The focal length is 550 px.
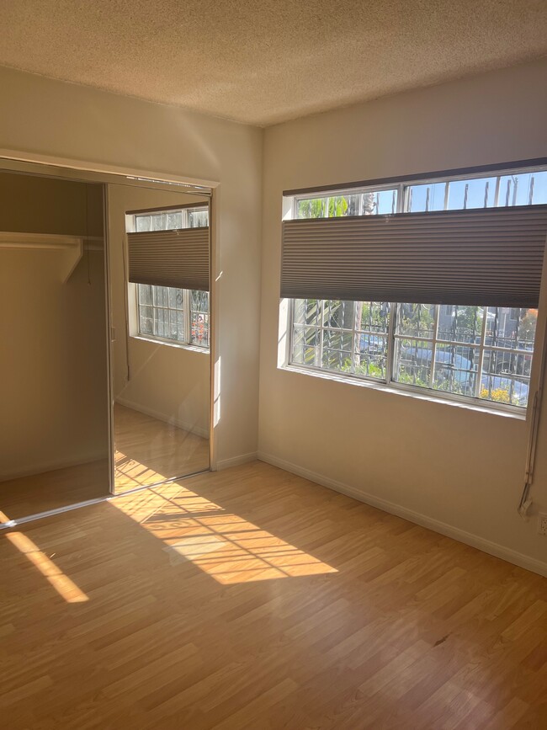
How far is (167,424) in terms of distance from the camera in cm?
399

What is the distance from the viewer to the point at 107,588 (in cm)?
273

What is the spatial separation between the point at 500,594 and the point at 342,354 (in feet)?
6.02

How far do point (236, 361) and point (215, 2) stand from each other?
2.59 m

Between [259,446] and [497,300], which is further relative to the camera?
[259,446]

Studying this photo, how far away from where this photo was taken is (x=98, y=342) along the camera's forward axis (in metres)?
3.66

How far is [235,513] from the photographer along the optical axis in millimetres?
3592

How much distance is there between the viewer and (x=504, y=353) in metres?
3.08

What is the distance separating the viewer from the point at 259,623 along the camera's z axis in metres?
2.51

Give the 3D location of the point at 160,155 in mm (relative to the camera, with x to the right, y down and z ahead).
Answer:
(-752, -1392, 3646)

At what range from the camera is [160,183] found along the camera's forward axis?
3.66 meters

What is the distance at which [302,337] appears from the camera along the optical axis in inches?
168

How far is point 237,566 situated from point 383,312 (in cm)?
184

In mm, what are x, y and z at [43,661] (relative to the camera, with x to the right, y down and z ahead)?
(-938, 1207, 2236)

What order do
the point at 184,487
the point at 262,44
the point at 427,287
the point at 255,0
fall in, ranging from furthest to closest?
1. the point at 184,487
2. the point at 427,287
3. the point at 262,44
4. the point at 255,0

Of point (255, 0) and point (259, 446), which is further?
point (259, 446)

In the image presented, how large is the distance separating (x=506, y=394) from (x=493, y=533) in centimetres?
80

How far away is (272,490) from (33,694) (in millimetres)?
2133

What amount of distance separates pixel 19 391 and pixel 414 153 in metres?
3.00

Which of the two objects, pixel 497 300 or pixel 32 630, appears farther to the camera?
pixel 497 300

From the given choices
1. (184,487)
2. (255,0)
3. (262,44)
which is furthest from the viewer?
(184,487)

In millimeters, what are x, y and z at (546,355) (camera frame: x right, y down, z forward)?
(1409, -48, 2832)

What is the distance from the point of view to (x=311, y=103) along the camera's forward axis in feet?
11.6
